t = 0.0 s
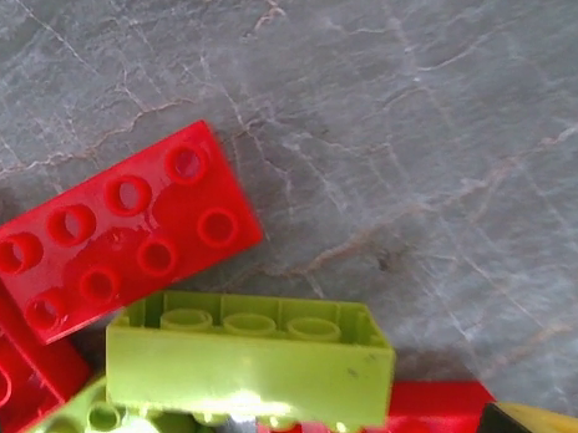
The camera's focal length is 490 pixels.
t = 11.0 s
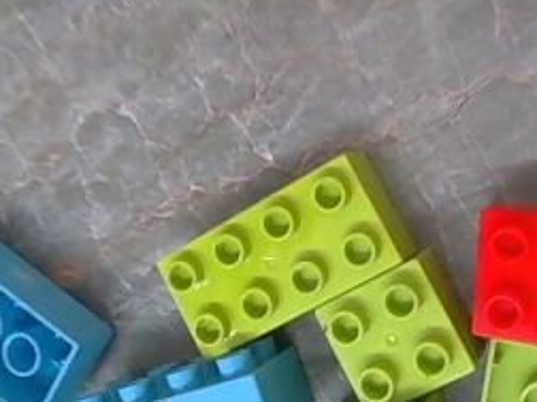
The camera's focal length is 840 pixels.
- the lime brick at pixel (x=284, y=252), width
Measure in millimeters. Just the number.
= 32
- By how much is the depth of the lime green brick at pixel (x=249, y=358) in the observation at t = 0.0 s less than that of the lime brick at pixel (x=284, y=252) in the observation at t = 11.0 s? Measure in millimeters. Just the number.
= 112
